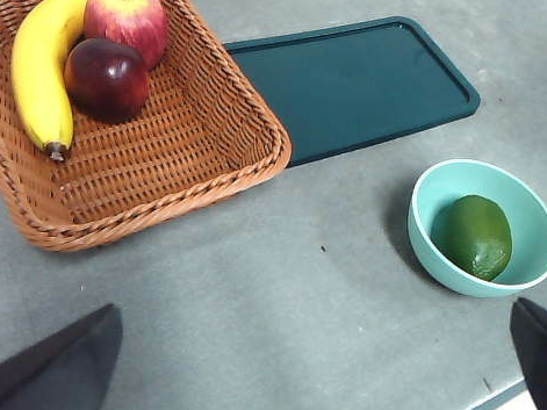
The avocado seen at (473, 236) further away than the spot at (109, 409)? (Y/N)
Y
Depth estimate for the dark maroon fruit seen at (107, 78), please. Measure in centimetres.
Roughly 41.5cm.
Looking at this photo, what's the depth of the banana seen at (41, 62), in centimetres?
That's 42.5cm.
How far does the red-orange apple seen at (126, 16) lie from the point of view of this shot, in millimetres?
Roughly 438mm from the viewpoint.
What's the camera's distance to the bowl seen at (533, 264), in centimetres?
Its depth is about 40.3cm.
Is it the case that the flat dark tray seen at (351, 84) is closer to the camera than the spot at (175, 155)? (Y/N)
N
